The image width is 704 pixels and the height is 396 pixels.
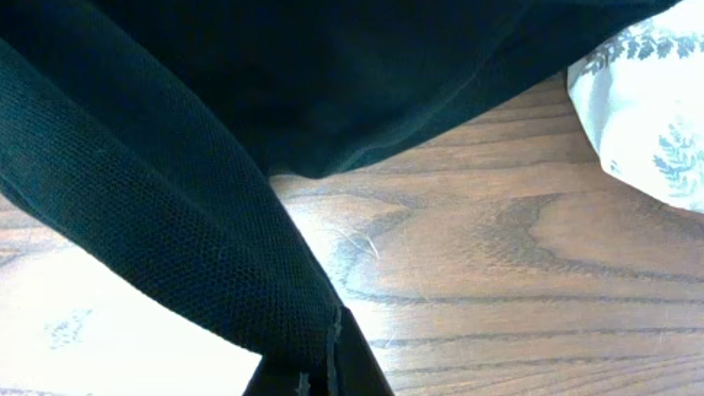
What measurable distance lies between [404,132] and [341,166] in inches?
1.34

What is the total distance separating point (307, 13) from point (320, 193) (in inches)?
3.39

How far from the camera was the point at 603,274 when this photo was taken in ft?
0.861

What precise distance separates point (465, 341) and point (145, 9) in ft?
0.757

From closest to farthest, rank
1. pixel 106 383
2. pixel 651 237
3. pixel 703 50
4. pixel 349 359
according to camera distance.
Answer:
pixel 349 359 → pixel 703 50 → pixel 106 383 → pixel 651 237

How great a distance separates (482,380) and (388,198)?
0.373 feet

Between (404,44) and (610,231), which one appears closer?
(404,44)

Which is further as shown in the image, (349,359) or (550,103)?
(550,103)

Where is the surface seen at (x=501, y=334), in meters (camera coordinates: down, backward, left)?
(0.072, -0.261, -0.079)

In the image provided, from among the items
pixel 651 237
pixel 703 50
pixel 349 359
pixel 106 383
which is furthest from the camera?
pixel 651 237

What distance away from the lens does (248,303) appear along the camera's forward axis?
0.296 feet

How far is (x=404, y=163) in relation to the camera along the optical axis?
0.239m

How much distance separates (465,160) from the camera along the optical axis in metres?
0.243

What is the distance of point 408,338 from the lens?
0.255 m

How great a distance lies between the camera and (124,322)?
0.771 ft

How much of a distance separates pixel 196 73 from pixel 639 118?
0.677 feet

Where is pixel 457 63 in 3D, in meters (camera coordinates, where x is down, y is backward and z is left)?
(-0.063, -0.219, -0.049)

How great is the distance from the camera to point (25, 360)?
23.2 centimetres

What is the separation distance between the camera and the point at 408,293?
25.1 cm

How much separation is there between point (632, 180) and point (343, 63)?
0.155m

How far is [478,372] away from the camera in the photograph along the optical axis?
26.3cm

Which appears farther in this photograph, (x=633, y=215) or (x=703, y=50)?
(x=633, y=215)

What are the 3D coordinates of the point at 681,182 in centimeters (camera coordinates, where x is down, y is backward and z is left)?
(-0.8, -24.5, -16.3)
